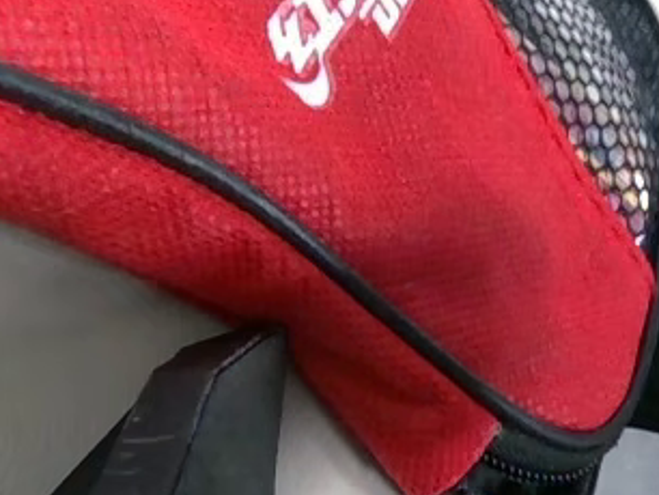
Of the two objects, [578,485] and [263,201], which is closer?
[263,201]

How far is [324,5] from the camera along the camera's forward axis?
0.346 ft

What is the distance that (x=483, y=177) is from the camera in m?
0.117

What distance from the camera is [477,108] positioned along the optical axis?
0.399ft

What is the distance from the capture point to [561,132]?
0.449 ft

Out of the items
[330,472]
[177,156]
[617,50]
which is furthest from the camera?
[617,50]

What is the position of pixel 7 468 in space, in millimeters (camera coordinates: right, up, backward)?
(-32, -22, -89)

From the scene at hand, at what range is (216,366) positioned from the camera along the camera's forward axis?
81mm

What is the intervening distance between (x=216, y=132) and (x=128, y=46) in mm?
11

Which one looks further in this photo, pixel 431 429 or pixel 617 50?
pixel 617 50

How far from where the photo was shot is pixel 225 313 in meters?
0.098

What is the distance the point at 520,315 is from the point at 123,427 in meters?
0.060

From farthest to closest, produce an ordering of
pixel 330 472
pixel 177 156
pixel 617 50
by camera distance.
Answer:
1. pixel 617 50
2. pixel 330 472
3. pixel 177 156

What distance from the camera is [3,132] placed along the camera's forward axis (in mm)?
73

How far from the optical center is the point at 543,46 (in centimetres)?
14.9

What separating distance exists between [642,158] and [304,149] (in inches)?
3.60

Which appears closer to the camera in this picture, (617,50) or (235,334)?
(235,334)

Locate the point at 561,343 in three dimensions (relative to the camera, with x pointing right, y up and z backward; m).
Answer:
(0.034, -0.014, -0.121)

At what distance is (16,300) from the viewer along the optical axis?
90 millimetres

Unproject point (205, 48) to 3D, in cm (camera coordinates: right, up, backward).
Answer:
(-1.2, 2.0, -8.9)

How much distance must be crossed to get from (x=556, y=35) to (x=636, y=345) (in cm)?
5.9

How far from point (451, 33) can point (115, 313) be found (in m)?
0.062
